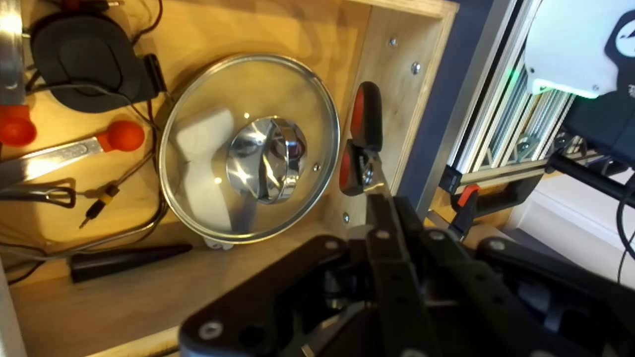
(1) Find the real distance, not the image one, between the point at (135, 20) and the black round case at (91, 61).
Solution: Approx. 0.042 meters
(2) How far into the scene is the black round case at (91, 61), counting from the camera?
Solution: Approx. 0.231 meters
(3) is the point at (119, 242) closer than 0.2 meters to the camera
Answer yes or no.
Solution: No
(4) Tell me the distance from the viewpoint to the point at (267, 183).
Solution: Approx. 0.308 meters
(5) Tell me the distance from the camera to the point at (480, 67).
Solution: Approx. 0.287 meters
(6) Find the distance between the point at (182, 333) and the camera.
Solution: Approx. 0.082 meters
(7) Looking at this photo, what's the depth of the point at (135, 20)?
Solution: Approx. 0.246 meters
